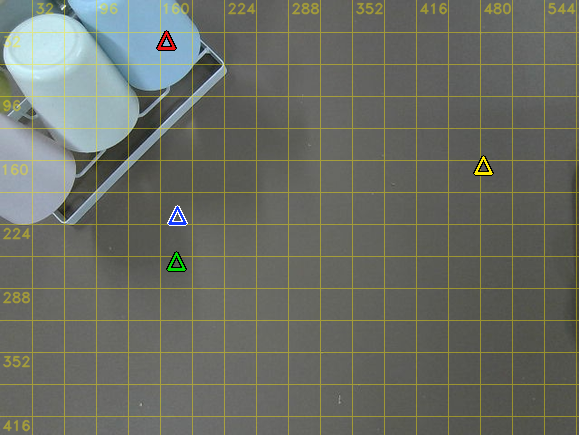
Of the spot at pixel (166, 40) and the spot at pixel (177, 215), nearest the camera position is the spot at pixel (166, 40).
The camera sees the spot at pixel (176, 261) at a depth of 41.4 cm.
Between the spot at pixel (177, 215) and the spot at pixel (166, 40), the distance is 16.7 cm.
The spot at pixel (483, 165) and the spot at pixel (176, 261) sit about 31.1 cm from each other.
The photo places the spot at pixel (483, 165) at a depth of 40.4 cm.
